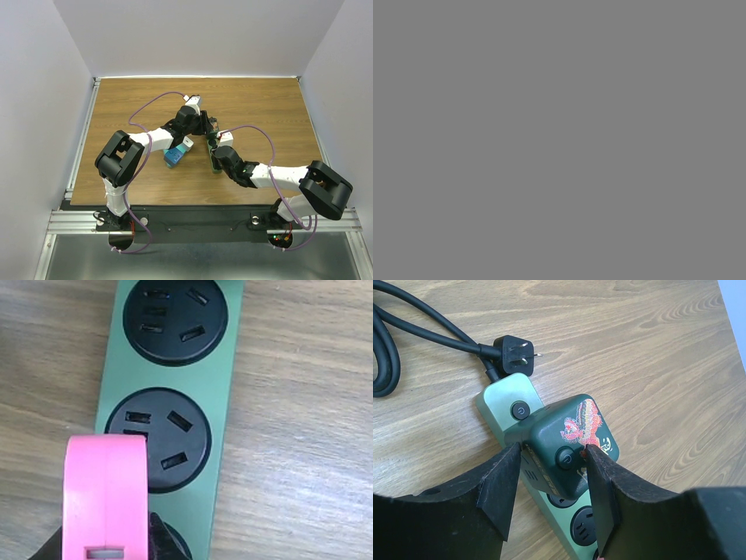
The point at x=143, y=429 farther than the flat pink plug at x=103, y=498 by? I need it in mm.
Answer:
From the camera, the point at x=143, y=429 is more distant than the flat pink plug at x=103, y=498 by 63 mm.
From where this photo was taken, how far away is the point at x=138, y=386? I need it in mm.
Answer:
The photo places the point at x=138, y=386 at a depth of 166 mm.
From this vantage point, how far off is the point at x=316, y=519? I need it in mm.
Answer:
From the viewpoint of this photo, the point at x=316, y=519 is 185 mm away.
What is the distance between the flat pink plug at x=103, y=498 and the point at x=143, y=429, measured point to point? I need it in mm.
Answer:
A straight line from the flat pink plug at x=103, y=498 to the point at x=143, y=429 would be 64 mm long.
